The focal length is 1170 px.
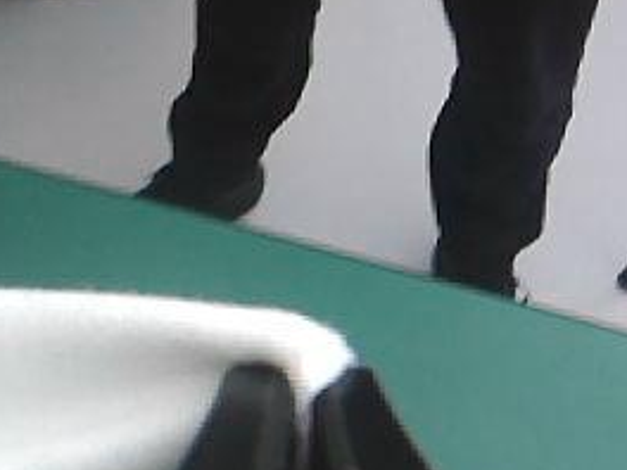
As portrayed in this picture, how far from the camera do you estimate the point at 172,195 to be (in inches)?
52.74

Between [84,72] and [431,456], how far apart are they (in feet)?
3.594

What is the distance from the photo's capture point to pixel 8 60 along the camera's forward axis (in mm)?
1518

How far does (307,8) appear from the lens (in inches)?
42.45

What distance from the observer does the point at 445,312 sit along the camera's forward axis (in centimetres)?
58.1

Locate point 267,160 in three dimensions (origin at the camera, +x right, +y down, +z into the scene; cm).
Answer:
(-5.9, -9.5, 147.9)

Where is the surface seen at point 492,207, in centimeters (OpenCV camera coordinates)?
(17.6, -2.7, 115.6)

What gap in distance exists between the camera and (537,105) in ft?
3.402

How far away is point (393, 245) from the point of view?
55.88 inches

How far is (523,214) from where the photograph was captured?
1.173 meters

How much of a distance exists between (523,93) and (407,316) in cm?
49.0

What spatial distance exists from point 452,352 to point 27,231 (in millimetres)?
215

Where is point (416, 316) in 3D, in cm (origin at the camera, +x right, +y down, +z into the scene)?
(5.0, 4.0, 57.7)

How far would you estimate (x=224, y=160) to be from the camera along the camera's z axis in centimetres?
126.0

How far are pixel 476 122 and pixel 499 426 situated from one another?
1.828 ft

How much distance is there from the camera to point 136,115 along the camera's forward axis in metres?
1.492
